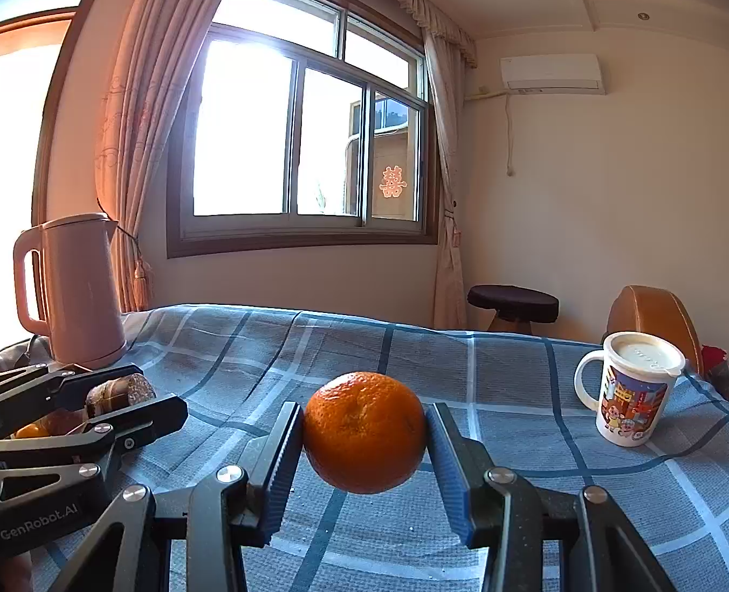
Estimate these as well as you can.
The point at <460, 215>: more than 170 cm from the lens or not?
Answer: yes
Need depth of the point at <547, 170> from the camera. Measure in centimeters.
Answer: Roughly 202.5 cm from the viewpoint.
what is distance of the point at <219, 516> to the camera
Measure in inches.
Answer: Somewhere near 2.2 in.
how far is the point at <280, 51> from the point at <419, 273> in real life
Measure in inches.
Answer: They're about 66.3 in apart.
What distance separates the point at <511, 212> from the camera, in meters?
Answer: 2.266 m from the camera.
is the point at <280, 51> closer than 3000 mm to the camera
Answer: yes
